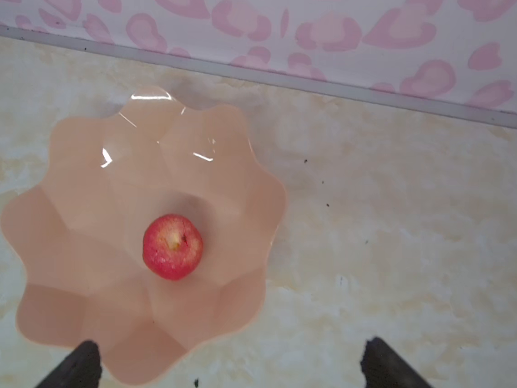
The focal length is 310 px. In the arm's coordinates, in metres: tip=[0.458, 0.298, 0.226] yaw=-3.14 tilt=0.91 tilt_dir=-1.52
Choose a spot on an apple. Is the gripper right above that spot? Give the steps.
Apple: pixel (172, 237)
Going straight down, the gripper lands at: (237, 343)
Error right in the image ≈ -0.055 m
Error up in the image ≈ 0.080 m
Image right, in the arm's axes = (cos(yaw), sin(yaw)) = (cos(-3.14), sin(-3.14)) = (-1.000, -0.002)
Image up, in the arm's axes = (-sin(yaw), cos(yaw)) = (0.002, -1.000)
Move = error right * image right + error up * image up = -0.055 * (-1.000, -0.002) + 0.080 * (0.002, -1.000) = (0.055, -0.080) m
Target = tip + move = (0.458, 0.298) + (0.055, -0.080) = (0.513, 0.218) m
Distance to move = sqrt(0.055^2 + (-0.080)^2) = 0.097 m
Lined up (within 0.02 m)? 0.097 >= 0.02, so no
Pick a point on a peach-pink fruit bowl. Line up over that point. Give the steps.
Peach-pink fruit bowl: pixel (159, 159)
Going straight down, the gripper lands at: (237, 343)
Error right in the image ≈ -0.083 m
Error up in the image ≈ 0.172 m
Image right, in the arm's axes = (cos(yaw), sin(yaw)) = (cos(-3.14), sin(-3.14)) = (-1.000, -0.002)
Image up, in the arm's axes = (-sin(yaw), cos(yaw)) = (0.002, -1.000)
Move = error right * image right + error up * image up = -0.083 * (-1.000, -0.002) + 0.172 * (0.002, -1.000) = (0.083, -0.172) m
Target = tip + move = (0.458, 0.298) + (0.083, -0.172) = (0.541, 0.126) m
Distance to move = sqrt(0.083^2 + (-0.172)^2) = 0.191 m
Lined up before moving (within 0.02 m)? 0.191 >= 0.02, so no
